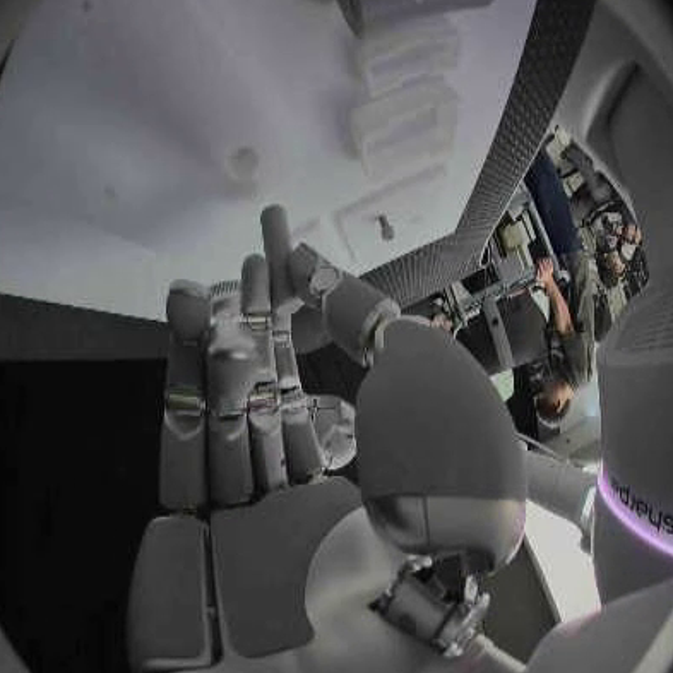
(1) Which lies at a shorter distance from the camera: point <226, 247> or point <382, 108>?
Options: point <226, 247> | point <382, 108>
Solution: point <382, 108>
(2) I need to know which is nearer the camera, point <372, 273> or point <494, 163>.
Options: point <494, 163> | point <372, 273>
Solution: point <494, 163>
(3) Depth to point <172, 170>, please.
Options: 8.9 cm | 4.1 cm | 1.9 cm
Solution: 8.9 cm
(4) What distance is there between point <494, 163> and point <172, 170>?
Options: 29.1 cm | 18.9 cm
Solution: 29.1 cm
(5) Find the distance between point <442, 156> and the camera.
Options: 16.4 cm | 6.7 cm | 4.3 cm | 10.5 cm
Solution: 16.4 cm
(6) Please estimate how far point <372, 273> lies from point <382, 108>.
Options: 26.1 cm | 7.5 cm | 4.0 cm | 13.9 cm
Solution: 26.1 cm
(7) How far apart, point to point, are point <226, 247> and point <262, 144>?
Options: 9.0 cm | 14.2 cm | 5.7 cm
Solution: 9.0 cm
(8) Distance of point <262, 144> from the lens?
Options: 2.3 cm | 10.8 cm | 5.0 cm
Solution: 10.8 cm
